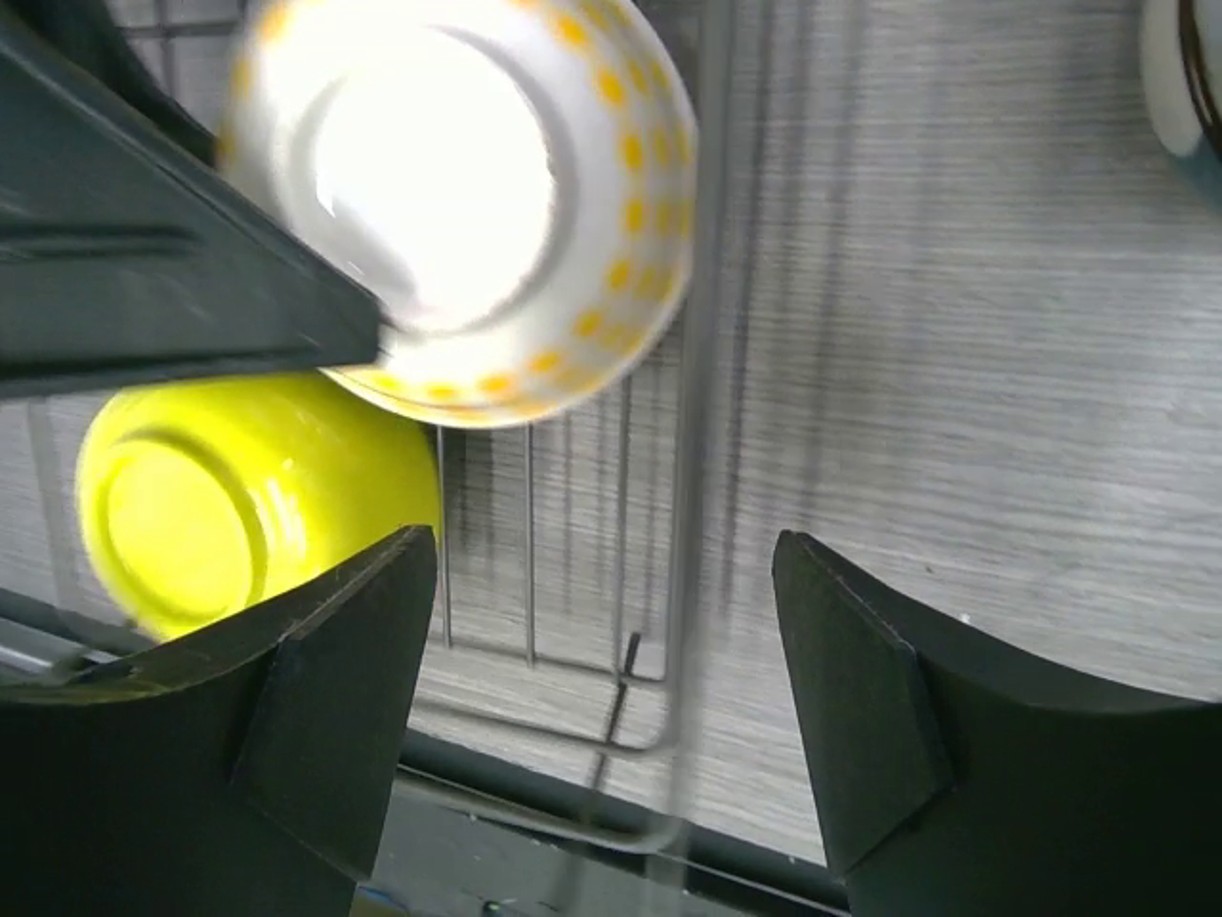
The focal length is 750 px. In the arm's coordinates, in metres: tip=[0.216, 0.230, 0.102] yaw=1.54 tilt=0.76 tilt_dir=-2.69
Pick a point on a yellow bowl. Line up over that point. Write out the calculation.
Yellow bowl: pixel (226, 488)
Spot straight below the gripper: (721, 459)
Offset right in the image ≈ -0.110 m
Offset up in the image ≈ -0.001 m
Image right, in the arm's axes = (cos(yaw), sin(yaw)) = (cos(1.54), sin(1.54)) = (0.031, 1.000)
Image up, in the arm's axes = (-sin(yaw), cos(yaw)) = (-1.000, 0.031)
Move = offset right × image right + offset up × image up = -0.110 × (0.031, 1.000) + (-0.001) × (-1.000, 0.031) = (-0.002, -0.110) m
Goal = tip + move = (0.216, 0.230) + (-0.002, -0.110) = (0.214, 0.120) m
Length of the move = √((-0.002)² + (-0.110)²) = 0.110 m
Lined up before the move (within 0.02 m)? 0.110 ≥ 0.02, so no
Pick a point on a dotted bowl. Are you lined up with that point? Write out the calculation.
Dotted bowl: pixel (485, 157)
Spot straight below the gripper: (721, 459)
Offset right in the image ≈ -0.021 m
Offset up in the image ≈ 0.073 m
Image right, in the arm's axes = (cos(yaw), sin(yaw)) = (cos(1.54), sin(1.54)) = (0.031, 1.000)
Image up, in the arm's axes = (-sin(yaw), cos(yaw)) = (-1.000, 0.031)
Move = offset right × image right + offset up × image up = -0.021 × (0.031, 1.000) + 0.073 × (-1.000, 0.031) = (-0.074, -0.019) m
Goal = tip + move = (0.216, 0.230) + (-0.074, -0.019) = (0.142, 0.211) m
Length of the move = √((-0.074)² + (-0.019)²) = 0.076 m
Lined up (within 0.02 m)? 0.076 ≥ 0.02, so no
